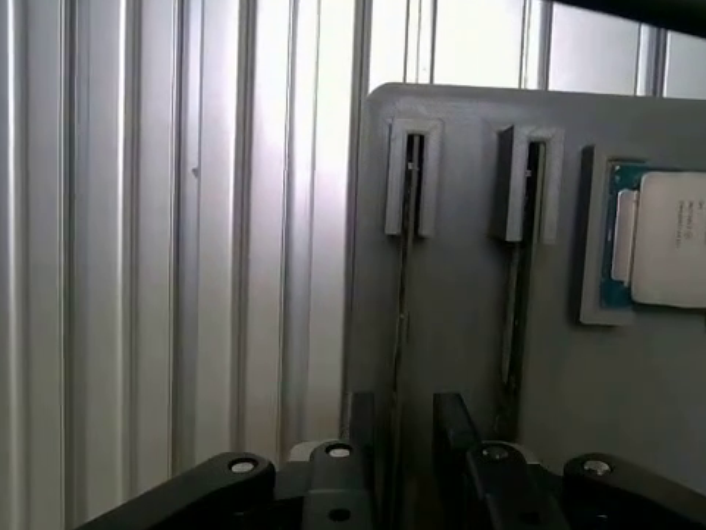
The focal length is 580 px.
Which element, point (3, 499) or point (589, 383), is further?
point (3, 499)

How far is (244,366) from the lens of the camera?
21.1 centimetres

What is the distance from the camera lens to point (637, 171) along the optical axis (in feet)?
0.588

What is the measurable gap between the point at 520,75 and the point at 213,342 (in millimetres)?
143

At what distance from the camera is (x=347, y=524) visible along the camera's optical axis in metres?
0.085

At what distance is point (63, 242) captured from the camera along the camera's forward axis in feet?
0.683

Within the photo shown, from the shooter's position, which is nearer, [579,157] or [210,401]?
[579,157]

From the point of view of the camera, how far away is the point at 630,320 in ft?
0.605

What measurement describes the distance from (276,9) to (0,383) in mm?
169

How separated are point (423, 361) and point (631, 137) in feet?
0.337

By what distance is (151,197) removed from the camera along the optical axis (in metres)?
0.206

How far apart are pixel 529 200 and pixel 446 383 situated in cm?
6.9

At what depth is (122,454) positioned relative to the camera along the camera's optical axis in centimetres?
21.6

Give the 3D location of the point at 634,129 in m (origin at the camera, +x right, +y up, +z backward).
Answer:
(0.094, 0.045, -0.189)

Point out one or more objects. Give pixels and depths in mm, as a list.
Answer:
- processor chip (693, 237): 178 mm
- grey holder plate (480, 372): 199 mm

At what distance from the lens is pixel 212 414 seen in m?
0.213

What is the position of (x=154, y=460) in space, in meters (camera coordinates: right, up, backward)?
(-0.073, -0.072, -0.215)
